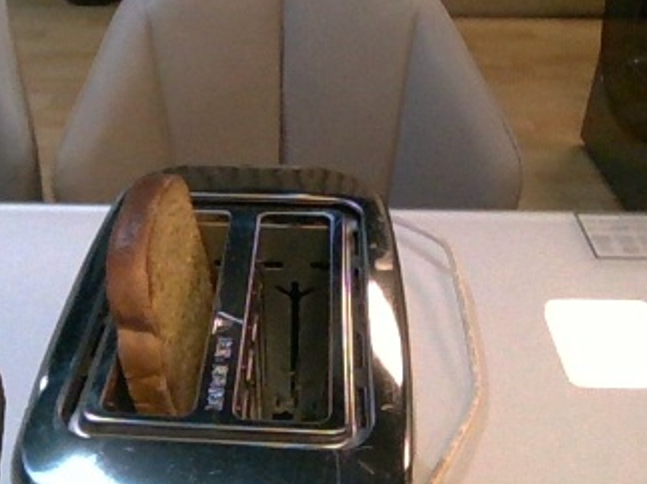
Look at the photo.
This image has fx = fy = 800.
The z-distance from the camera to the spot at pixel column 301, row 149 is ninety-four centimetres.
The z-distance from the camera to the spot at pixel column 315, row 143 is ninety-three centimetres.
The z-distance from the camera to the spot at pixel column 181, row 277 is thirty-seven centimetres.
